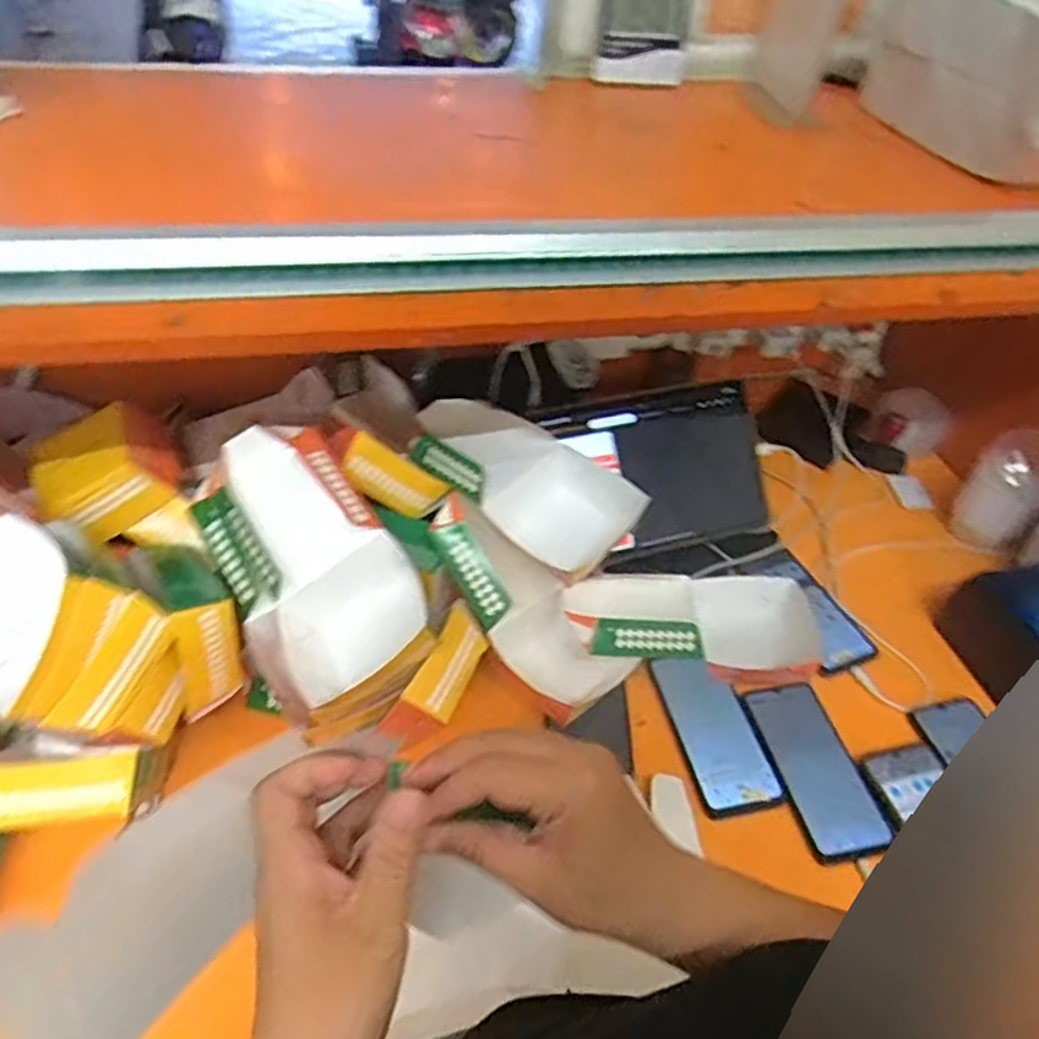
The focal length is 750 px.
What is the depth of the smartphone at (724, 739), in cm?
70.4
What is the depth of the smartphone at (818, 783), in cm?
68.4
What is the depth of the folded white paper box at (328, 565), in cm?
61.3
